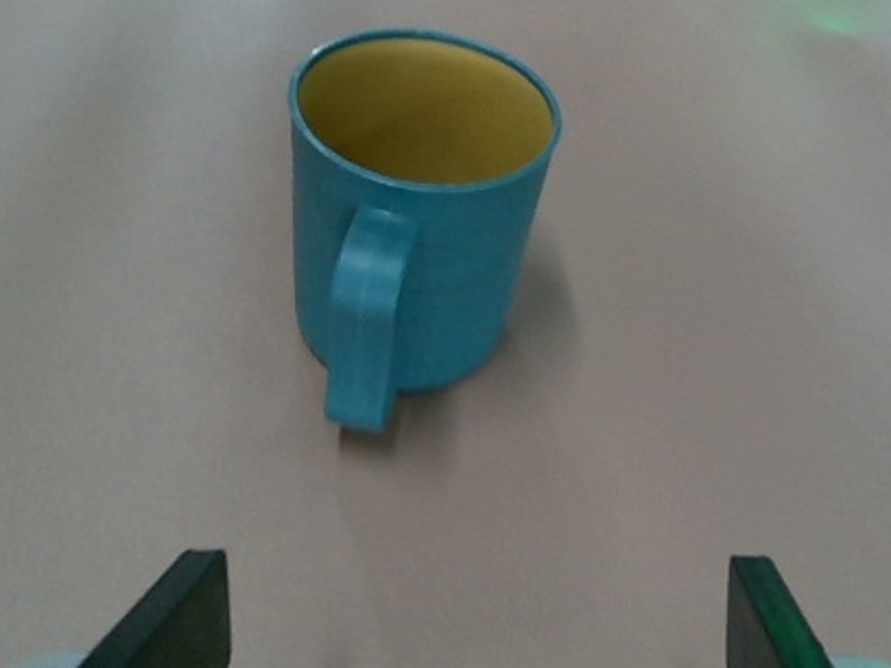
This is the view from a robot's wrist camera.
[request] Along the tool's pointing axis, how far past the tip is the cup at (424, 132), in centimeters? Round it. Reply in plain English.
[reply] Along the tool axis, the cup at (424, 132) sits beyond the tool tip by 14 centimeters.
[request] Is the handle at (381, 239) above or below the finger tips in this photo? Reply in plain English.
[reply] In the photo, the handle at (381, 239) is above the finger tips.
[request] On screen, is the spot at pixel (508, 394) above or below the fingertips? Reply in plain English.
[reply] In the photo, the spot at pixel (508, 394) is above the fingertips.
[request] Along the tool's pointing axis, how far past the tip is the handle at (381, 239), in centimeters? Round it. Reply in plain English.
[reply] Along the tool axis, the handle at (381, 239) sits beyond the tool tip by 6 centimeters.
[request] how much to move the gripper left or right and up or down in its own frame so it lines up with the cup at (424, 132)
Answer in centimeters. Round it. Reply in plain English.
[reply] The alignment correction needed for the cup at (424, 132) in gripper coordinates is 3 centimeters left and 9 centimeters up.
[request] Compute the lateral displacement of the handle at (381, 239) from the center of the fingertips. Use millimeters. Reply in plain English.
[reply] Lining my fingers up with the handle at (381, 239) takes a sideways move of 30 millimeters left.
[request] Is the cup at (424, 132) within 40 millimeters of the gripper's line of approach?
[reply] No.
